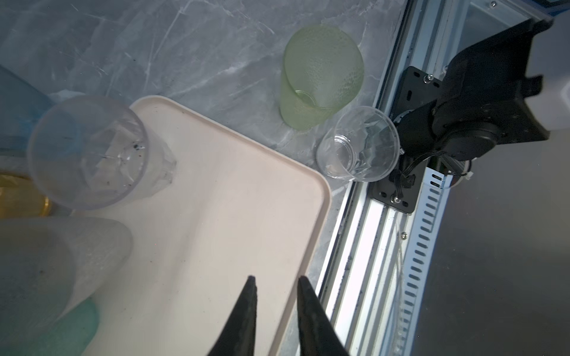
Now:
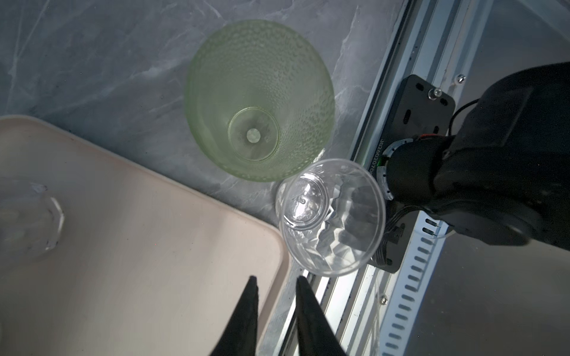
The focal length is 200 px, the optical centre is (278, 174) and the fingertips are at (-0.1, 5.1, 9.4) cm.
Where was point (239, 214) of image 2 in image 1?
[294, 163]
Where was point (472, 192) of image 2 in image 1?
[455, 126]
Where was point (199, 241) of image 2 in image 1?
[266, 183]
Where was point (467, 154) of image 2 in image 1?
[444, 105]
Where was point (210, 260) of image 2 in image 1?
[273, 198]
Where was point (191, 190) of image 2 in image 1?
[261, 145]
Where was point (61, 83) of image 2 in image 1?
[175, 78]
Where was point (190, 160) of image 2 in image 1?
[256, 128]
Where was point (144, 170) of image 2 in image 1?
[231, 131]
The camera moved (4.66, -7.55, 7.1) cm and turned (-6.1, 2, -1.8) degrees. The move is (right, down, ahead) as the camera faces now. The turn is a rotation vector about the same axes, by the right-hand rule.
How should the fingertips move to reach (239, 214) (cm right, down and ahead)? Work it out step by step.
Same point in image 1: (294, 163)
Lens distortion: small
Corrected for the turn = (294, 163) rotated by (6.1, -2, 1.8) degrees = (288, 142)
Parallax in y = 142 − 214 = -72 px
Pixels from centre = 142 − 174 = -32 px
Depth = (focal length × move down − pixels from centre × move ahead) / parallax = (200 × (-7.55) − (-32) × 7.1) / (-72) = (-1510 − (-227.2)) / (-72) = -1282.8 / (-72) = 17.8 cm
Right of the camera ≈ -3.4 cm
Down from the camera ≈ 3.3 cm
Offset = (right, down, depth) − fingertips = (-3.4, 3.3, 17.8) − (-0.1, 5.1, 9.4) = (-3.3, -1.8, 8.4) cm
Would closing now pinch that exact spot? no
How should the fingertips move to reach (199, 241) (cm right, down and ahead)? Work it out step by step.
Same point in image 1: (266, 183)
Lens distortion: small
Corrected for the turn = (266, 183) rotated by (6.1, -2, 1.8) degrees = (259, 161)
Parallax in y = 161 − 241 = -80 px
Pixels from centre = 161 − 174 = -13 px
Depth = (focal length × move down − pixels from centre × move ahead) / parallax = (200 × (-7.55) − (-13) × 7.1) / (-80) = (-1510 − (-92.3)) / (-80) = -1417.7 / (-80) = 17.7 cm
Right of the camera ≈ -7.0 cm
Down from the camera ≈ 5.6 cm
Offset = (right, down, depth) − fingertips = (-7.0, 5.6, 17.7) − (-0.1, 5.1, 9.4) = (-6.9, 0.5, 8.3) cm
Would closing now pinch that exact spot? no
